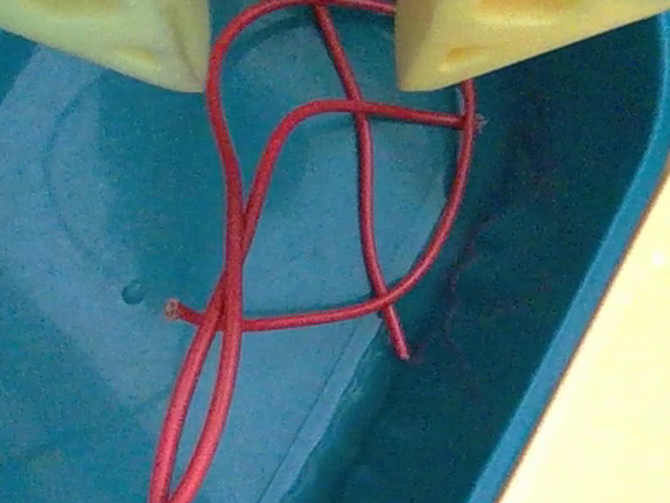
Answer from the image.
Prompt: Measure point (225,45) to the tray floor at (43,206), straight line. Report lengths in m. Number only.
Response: 0.064

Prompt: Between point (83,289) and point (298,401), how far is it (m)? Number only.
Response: 0.065

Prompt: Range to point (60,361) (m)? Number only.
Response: 0.166

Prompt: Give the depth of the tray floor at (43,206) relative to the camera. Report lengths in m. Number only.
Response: 0.167

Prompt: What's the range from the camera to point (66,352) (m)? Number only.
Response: 0.166

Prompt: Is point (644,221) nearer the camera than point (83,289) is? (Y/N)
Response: Y.

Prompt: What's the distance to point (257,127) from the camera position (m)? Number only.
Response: 0.179

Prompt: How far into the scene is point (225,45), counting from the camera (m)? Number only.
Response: 0.175

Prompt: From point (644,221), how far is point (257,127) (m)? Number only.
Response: 0.100

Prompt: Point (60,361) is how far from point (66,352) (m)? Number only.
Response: 0.003

